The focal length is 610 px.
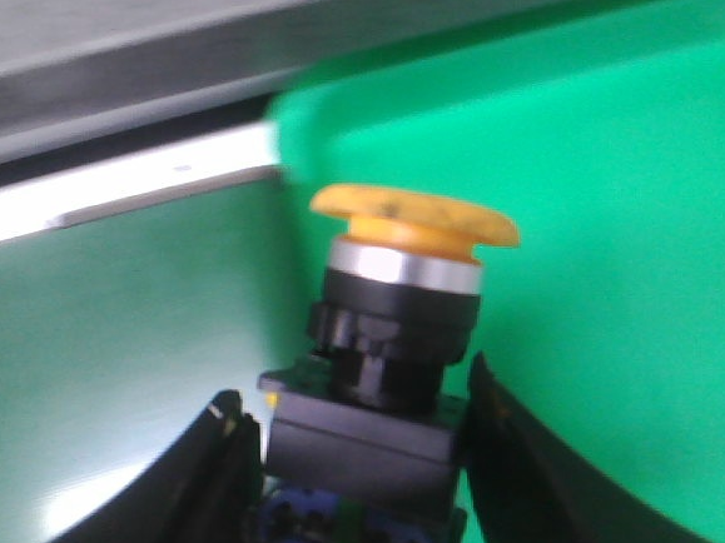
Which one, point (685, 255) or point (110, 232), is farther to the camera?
point (685, 255)

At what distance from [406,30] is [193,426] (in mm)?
186

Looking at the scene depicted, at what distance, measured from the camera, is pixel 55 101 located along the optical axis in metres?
0.219

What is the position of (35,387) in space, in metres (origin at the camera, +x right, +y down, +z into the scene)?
(-0.107, 0.038, 0.202)

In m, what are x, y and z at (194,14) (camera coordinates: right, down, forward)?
(-0.055, -0.085, 0.202)

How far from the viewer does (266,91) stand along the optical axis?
26.0cm

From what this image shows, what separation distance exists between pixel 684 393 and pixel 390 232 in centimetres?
21.5

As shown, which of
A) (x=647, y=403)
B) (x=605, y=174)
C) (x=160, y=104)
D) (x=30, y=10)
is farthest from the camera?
(x=605, y=174)

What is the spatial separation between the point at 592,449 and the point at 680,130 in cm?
14.9

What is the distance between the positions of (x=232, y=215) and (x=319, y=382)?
119 millimetres

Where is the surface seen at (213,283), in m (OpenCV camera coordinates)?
(-0.050, 0.004, 0.207)

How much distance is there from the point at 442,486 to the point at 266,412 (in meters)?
0.125

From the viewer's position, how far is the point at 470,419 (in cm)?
10.7

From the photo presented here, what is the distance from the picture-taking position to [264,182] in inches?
8.47

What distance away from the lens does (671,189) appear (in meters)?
0.281

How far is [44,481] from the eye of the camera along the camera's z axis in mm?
197

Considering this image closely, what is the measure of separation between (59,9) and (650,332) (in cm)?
25.9

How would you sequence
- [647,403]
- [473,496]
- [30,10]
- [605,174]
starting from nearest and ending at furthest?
[473,496] → [30,10] → [647,403] → [605,174]

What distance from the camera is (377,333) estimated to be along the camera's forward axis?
0.096m

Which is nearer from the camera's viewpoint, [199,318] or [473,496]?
[473,496]

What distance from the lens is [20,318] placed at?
0.675 ft

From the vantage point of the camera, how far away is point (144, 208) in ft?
0.697

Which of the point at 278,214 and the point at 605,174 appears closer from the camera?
the point at 278,214
